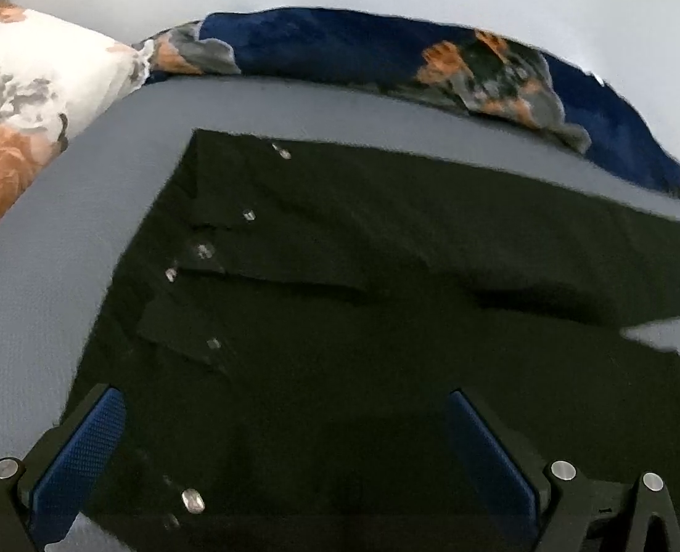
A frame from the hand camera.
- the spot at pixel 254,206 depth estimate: 12 in
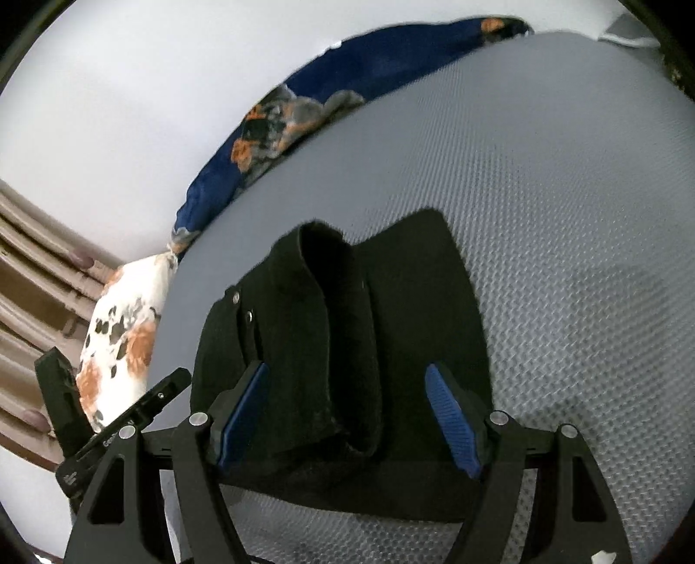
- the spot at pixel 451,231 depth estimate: 7 in
